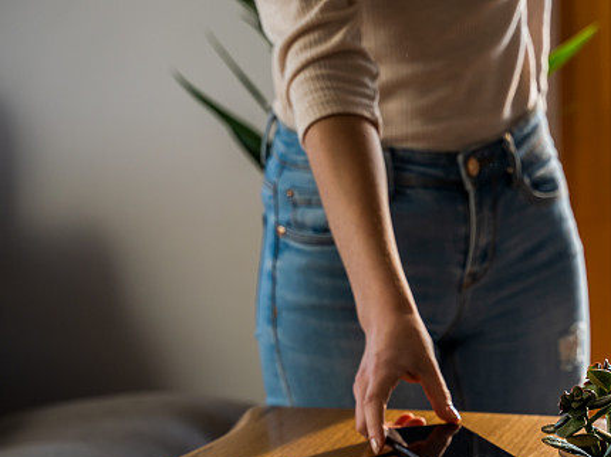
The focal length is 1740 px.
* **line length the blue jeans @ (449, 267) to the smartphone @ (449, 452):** 0.3m
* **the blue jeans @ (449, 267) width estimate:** 0.3m
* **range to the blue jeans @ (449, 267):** 1.8m
